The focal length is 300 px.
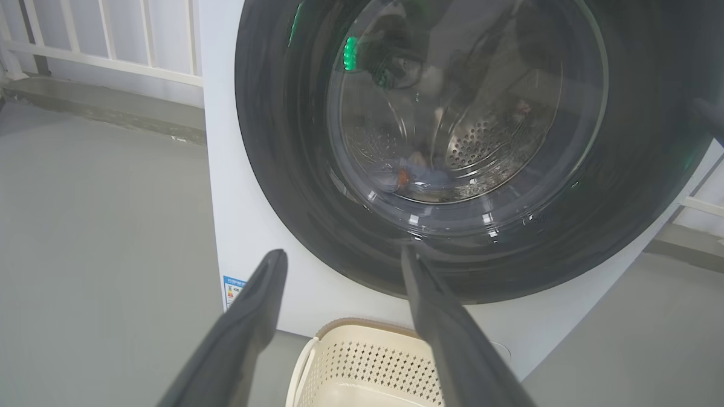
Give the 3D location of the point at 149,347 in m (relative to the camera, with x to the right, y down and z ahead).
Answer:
(-0.370, 0.252, 0.483)

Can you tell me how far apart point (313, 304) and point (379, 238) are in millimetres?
203

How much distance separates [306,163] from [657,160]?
14.48 inches

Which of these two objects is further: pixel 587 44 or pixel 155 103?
pixel 155 103

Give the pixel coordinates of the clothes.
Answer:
[416, 174]

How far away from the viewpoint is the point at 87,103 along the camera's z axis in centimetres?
107.2

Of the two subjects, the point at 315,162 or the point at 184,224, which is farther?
the point at 184,224

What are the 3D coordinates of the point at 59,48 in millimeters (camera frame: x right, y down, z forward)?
(-1243, -645, 1086)

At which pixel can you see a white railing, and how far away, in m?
(106, 33), 1.030 m

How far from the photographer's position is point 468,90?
327 mm

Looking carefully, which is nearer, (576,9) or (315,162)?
(576,9)

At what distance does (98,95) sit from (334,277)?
1.373m

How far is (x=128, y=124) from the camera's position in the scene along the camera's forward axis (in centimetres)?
111.9

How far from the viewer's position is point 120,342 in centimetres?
48.0

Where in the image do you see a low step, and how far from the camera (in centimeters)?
(100, 105), 107.0 centimeters

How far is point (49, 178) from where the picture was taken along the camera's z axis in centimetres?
80.2

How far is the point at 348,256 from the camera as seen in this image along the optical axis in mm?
407

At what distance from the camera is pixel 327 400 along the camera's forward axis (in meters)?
0.472

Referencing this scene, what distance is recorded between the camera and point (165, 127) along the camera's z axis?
1.091 meters

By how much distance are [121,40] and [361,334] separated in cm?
137.6
